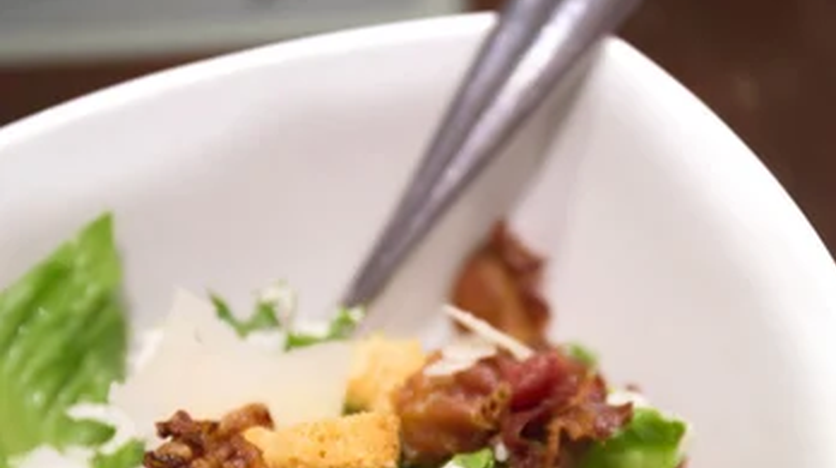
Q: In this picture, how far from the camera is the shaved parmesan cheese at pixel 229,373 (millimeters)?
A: 478 mm.
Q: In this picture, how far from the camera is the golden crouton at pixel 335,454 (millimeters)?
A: 455 mm.
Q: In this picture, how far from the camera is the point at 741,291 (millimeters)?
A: 469 mm.
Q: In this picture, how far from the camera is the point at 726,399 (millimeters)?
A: 474 mm.
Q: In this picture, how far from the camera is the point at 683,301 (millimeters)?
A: 490 mm.
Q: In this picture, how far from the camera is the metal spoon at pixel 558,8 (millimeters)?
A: 508 mm.
